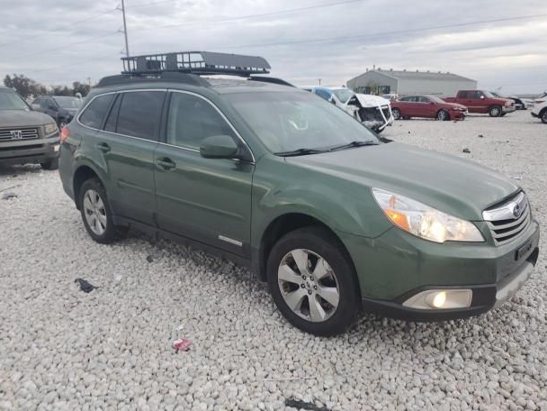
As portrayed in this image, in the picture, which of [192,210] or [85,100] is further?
[85,100]

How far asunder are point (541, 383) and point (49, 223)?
5754 millimetres

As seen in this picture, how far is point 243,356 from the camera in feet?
9.59

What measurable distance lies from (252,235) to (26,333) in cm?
180

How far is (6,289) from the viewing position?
155 inches

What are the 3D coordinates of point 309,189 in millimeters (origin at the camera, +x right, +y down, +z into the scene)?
(246, -106, 2924)

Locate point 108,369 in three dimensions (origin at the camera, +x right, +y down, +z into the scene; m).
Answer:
(-1.06, 1.05, 2.79)

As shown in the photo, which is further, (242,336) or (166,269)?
(166,269)

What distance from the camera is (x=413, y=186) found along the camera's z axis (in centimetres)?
279

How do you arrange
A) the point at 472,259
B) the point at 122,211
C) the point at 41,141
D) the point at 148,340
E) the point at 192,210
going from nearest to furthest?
the point at 472,259, the point at 148,340, the point at 192,210, the point at 122,211, the point at 41,141

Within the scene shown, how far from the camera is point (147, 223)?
429 centimetres

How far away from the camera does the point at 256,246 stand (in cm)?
331

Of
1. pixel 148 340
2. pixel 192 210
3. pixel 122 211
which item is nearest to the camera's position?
pixel 148 340

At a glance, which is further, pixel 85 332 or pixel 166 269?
pixel 166 269

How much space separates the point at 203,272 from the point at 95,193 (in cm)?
166

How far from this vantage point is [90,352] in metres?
2.96

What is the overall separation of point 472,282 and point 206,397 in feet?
5.59

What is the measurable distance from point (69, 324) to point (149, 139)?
5.81ft

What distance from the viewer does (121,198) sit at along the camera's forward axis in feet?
14.8

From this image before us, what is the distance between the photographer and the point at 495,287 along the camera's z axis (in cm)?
258

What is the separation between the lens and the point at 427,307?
8.52 ft

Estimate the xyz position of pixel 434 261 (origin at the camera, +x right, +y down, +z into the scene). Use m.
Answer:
(0.93, 0.32, 2.49)

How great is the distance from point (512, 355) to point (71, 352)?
297 centimetres
